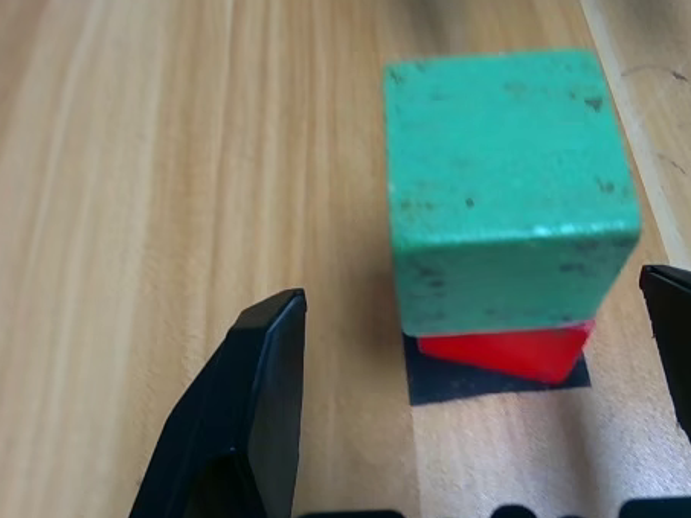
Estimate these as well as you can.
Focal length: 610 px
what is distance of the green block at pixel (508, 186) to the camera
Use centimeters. 10.1
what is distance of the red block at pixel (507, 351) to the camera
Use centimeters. 14.6
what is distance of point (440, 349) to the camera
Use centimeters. 16.0
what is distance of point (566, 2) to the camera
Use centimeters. 23.1
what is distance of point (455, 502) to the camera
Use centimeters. 14.8
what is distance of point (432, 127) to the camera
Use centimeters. 11.0
